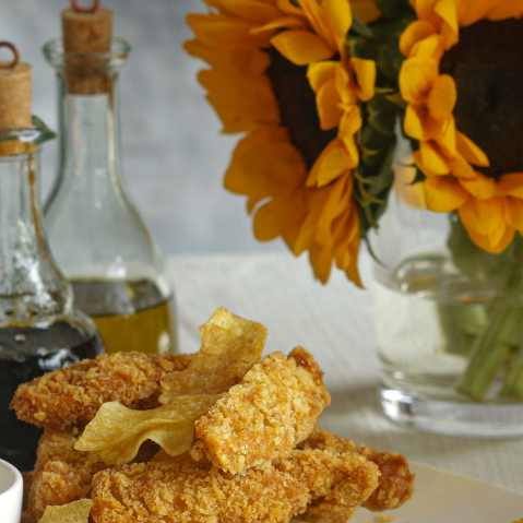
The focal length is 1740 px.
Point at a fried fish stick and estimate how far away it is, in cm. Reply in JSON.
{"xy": [225, 497], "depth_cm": 65.0}
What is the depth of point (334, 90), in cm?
75.8
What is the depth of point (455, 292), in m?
0.852
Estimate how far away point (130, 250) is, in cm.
86.9
